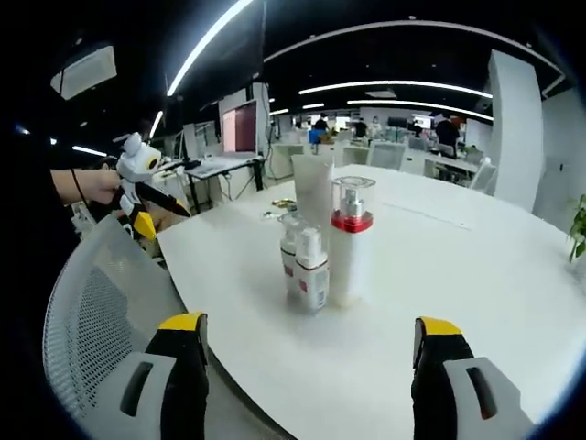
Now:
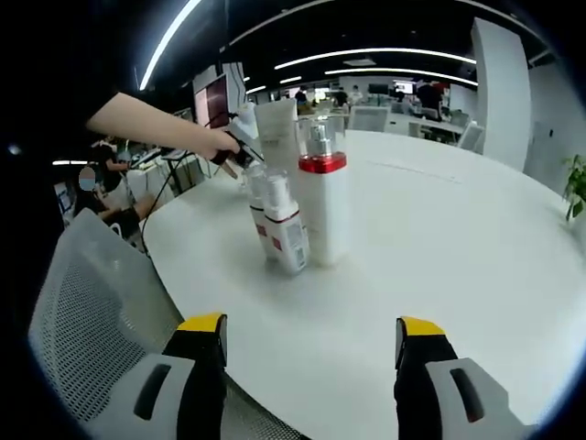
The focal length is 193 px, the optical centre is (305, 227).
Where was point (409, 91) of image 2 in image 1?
[427, 126]
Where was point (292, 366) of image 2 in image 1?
[306, 390]
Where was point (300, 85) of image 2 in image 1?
[322, 112]
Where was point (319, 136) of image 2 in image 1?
[352, 198]
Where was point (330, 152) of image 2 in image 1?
[360, 214]
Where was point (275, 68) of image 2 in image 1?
[299, 93]
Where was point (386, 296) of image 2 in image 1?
[392, 337]
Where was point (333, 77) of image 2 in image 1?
[355, 107]
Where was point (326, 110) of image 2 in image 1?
[346, 142]
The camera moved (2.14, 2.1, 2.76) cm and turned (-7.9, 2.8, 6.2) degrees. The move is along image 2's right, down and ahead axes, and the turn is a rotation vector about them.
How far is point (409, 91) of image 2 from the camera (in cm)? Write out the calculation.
Match in image 1: (427, 126)
Lens distortion: too large to triangulate
Estimated depth ≈ 341.5 cm
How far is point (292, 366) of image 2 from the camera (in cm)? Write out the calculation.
Match in image 1: (306, 390)
Lens distortion: too large to triangulate
Estimated depth ≈ 14.0 cm
